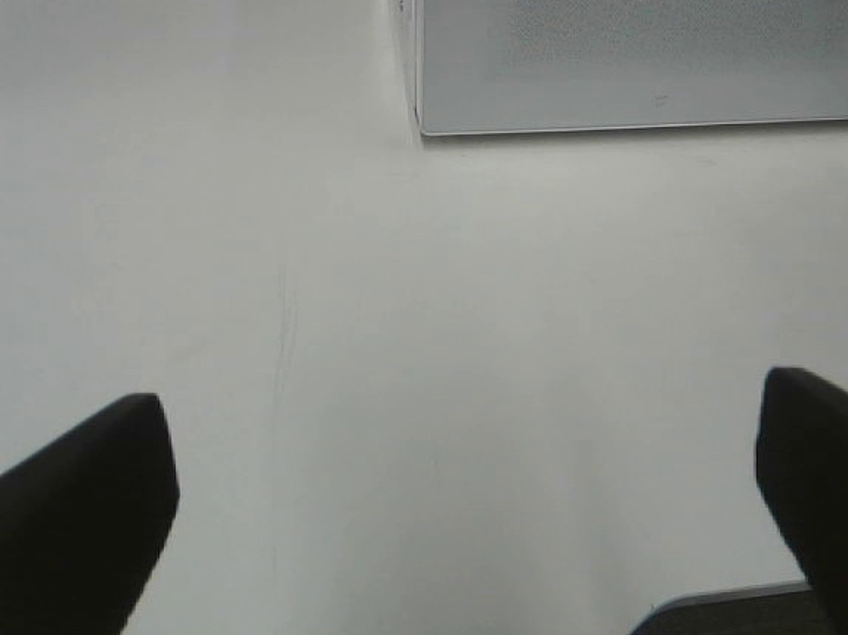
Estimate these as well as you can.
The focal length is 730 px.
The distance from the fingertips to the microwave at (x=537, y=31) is three hundred eighty-five millimetres.
